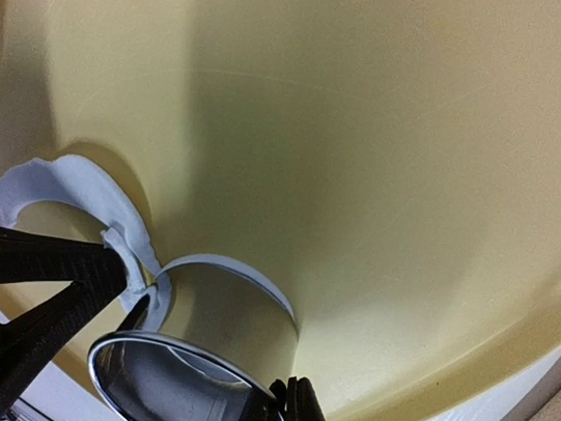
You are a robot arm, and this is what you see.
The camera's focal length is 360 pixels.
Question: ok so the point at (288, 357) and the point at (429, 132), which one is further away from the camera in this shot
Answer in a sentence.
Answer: I'd go with the point at (288, 357).

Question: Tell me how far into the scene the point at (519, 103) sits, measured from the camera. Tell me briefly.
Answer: Roughly 6.5 cm.

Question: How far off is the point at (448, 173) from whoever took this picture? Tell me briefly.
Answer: Depth: 7.8 cm.

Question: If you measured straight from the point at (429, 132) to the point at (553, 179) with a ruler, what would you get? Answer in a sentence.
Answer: That's roughly 3.5 cm.

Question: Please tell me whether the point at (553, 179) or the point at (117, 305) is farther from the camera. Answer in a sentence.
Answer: That's the point at (117, 305).

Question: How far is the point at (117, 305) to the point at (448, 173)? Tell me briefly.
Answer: ~13.0 cm

